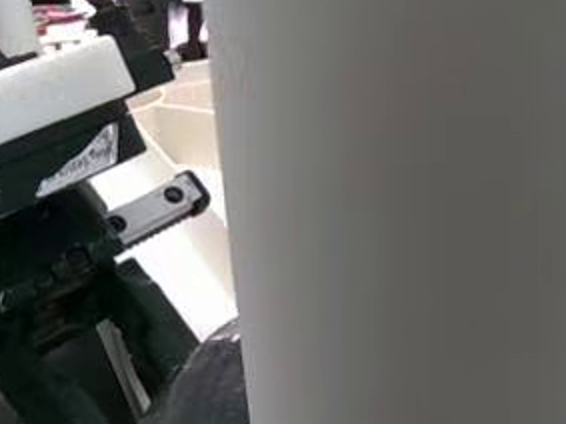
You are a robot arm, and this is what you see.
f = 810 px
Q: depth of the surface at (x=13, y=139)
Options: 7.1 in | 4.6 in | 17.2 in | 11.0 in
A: 7.1 in
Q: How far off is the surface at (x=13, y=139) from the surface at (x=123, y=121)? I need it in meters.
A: 0.024 m
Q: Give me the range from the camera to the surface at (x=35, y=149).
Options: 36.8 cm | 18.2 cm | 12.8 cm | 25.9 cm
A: 18.2 cm
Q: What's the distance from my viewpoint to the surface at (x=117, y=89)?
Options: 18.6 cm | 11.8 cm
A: 18.6 cm
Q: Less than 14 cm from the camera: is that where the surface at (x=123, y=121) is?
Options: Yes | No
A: No
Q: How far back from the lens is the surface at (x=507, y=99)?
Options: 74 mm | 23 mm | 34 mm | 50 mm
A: 50 mm
